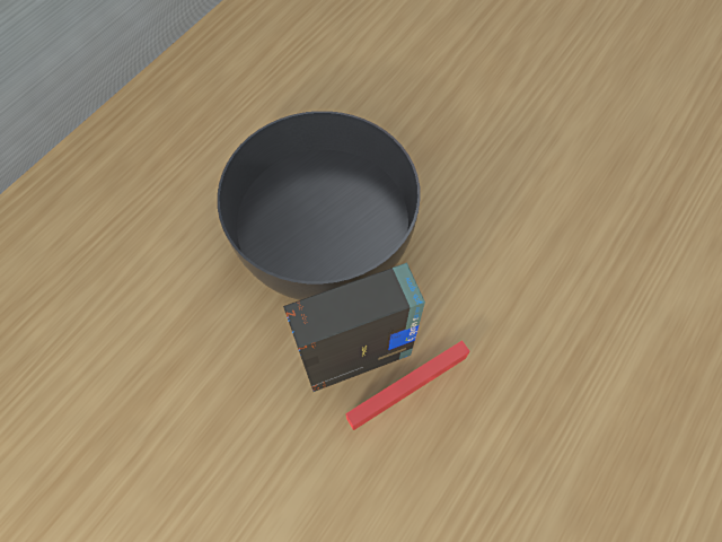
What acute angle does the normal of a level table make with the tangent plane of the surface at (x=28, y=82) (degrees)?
0
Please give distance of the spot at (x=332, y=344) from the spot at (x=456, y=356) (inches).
4
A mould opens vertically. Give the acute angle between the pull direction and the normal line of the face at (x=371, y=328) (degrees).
90
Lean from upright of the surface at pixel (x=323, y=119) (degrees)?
2
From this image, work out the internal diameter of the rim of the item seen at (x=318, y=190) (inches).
6
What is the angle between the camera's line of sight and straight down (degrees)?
25
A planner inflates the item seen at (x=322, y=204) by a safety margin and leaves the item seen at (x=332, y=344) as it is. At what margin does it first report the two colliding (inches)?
1
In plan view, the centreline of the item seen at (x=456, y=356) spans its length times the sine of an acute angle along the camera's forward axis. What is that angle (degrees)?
32
